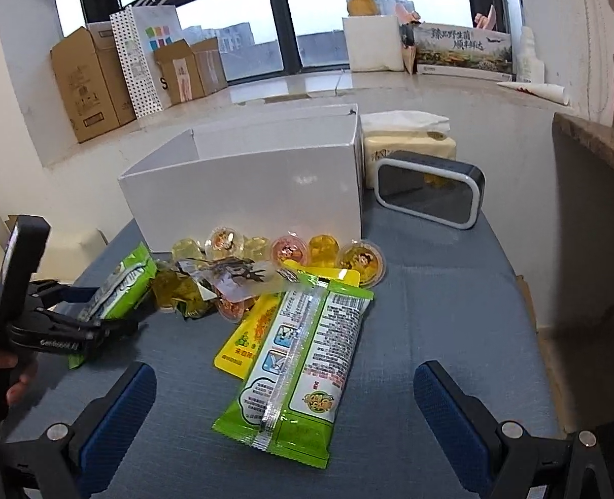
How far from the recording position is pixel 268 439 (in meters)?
0.173

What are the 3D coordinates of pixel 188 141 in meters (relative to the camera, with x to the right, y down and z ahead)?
(-0.197, -0.188, 0.483)

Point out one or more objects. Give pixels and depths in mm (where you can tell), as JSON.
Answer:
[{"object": "black digital clock", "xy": [430, 188], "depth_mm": 345}, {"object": "open white box", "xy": [247, 188], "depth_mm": 312}, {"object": "dark green wrapped snack", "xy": [196, 304], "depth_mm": 271}, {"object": "tissue pack", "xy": [409, 137], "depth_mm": 398}, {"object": "yellow sachet", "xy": [254, 330]}]

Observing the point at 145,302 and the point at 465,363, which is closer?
the point at 465,363

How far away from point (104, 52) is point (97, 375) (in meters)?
0.955

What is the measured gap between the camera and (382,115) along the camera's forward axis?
39.7 cm

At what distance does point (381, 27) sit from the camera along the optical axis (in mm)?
709

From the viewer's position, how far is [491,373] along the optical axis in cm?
19.6

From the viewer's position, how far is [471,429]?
0.223 ft

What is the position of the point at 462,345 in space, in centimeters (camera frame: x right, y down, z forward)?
(12.7, 7.4, 22.2)

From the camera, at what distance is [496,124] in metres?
0.499

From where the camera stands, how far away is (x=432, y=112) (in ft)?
1.706

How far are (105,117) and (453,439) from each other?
109.8 cm

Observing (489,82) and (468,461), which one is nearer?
(468,461)

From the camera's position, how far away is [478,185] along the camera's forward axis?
30.8 centimetres

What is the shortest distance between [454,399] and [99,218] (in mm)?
1000

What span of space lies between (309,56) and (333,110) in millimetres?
739

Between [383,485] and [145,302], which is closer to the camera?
[383,485]
